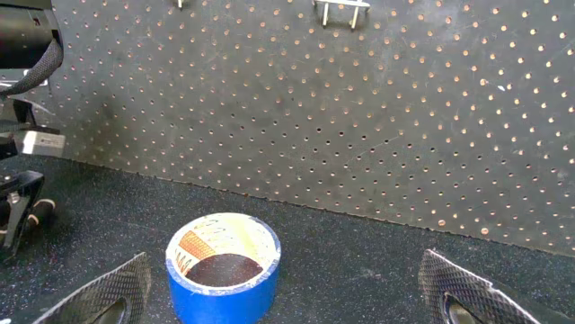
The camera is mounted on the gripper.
Q1. Can you tell me if the blue tape roll at pixel <223, 265> is right or left of the pegboard at pixel <405, 135> in this shot?
[A] left
[B] right
A1. A

Q2. To get to the pegboard at pixel <405, 135>, does the blue tape roll at pixel <223, 265> need to travel up or down in the frame?
[A] down
[B] up
A2. B

